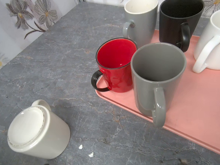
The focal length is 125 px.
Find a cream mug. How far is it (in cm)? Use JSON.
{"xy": [35, 131], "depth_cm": 21.3}
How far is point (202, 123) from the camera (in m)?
0.244
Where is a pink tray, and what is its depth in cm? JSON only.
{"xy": [219, 127], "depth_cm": 23.3}
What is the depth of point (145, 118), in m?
0.262
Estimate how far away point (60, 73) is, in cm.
39.8
